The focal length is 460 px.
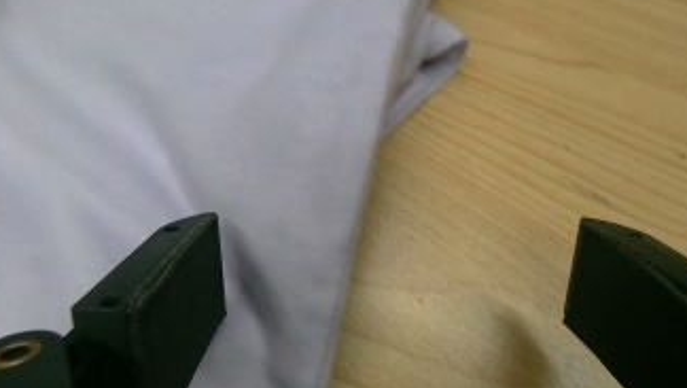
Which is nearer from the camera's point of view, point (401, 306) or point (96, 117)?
point (401, 306)

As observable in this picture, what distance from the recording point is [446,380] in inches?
4.11

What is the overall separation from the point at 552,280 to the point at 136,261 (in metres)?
0.098

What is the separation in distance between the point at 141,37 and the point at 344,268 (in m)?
0.106

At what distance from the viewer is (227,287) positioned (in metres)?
0.104

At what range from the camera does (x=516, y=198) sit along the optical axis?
0.431 ft

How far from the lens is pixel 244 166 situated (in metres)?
0.129

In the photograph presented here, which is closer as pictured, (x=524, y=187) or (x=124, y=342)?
(x=124, y=342)

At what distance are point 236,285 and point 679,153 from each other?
0.451ft

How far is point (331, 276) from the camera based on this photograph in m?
0.113

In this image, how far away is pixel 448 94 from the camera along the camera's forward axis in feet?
0.505

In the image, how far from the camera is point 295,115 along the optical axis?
0.447 ft

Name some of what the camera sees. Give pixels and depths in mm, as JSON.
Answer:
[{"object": "table", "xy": [592, 92], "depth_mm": 155}, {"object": "cloth", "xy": [117, 115], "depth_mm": 139}]

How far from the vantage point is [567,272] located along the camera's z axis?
11.9 centimetres

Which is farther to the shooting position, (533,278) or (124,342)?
(533,278)

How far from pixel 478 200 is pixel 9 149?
13.5cm

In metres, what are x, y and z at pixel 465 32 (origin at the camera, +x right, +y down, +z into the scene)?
(0.045, -0.059, 0.171)

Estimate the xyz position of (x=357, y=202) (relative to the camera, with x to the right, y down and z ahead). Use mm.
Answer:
(4, 2, 123)
